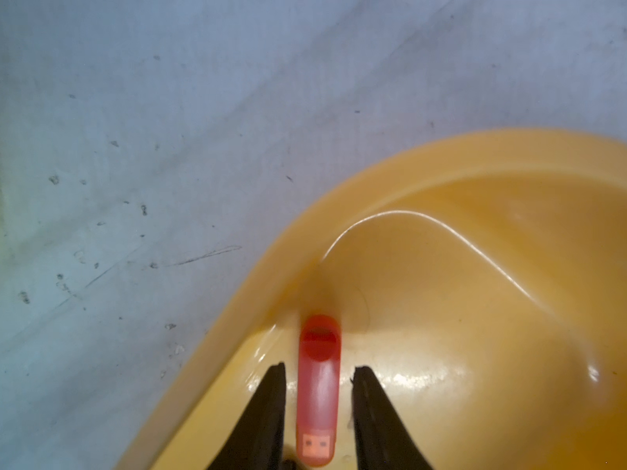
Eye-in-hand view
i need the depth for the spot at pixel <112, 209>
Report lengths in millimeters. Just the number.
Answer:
110
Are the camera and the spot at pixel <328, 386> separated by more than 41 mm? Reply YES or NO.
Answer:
YES
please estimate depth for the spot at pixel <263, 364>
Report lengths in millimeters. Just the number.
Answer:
116
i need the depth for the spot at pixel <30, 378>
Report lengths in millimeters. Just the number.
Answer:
129
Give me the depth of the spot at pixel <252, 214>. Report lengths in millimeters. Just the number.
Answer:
107
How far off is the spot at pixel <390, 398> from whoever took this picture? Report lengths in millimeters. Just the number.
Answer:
116
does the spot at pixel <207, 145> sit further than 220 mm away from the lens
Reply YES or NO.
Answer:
NO
